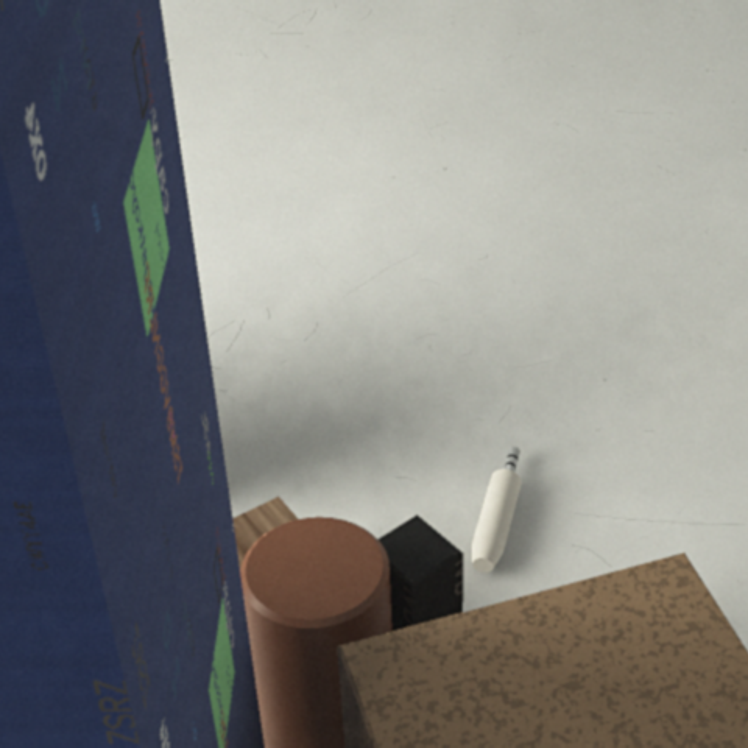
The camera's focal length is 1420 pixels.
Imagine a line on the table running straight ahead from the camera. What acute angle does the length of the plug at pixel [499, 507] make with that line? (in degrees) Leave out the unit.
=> 17
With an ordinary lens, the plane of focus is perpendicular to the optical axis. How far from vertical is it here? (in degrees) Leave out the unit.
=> 40
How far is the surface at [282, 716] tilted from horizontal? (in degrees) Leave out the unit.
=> 90
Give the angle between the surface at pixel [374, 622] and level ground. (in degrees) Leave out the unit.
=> 90
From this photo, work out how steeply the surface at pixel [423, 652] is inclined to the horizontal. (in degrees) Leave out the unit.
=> 0
